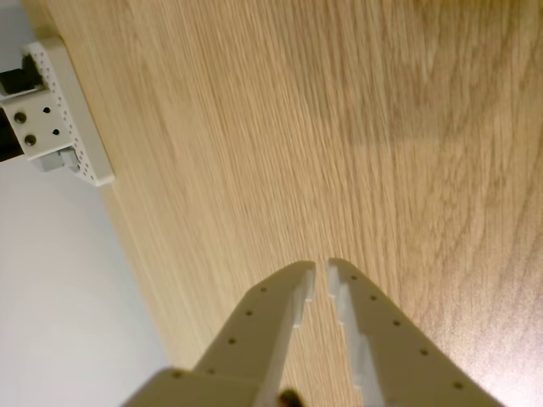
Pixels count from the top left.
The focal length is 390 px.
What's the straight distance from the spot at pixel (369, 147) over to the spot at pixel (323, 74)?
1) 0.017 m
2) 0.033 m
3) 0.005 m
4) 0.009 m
2
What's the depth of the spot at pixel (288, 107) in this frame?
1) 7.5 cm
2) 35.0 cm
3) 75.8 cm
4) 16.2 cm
4
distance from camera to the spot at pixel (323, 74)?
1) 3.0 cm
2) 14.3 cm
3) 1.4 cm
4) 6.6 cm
2
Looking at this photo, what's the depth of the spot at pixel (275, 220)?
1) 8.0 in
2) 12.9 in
1
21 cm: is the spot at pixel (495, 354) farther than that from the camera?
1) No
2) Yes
1
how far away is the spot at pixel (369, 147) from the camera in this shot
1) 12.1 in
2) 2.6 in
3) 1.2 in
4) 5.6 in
4
